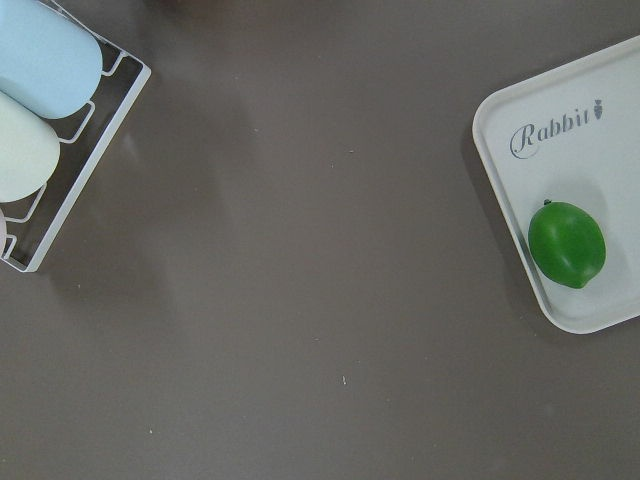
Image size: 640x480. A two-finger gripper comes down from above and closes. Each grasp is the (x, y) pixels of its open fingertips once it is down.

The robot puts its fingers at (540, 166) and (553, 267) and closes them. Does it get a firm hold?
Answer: No

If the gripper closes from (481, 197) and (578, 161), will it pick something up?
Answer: No

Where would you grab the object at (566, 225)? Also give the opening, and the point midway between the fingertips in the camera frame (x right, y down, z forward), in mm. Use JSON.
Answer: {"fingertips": [[540, 195], [577, 290]], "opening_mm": 85, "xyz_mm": [201, 0, 392]}

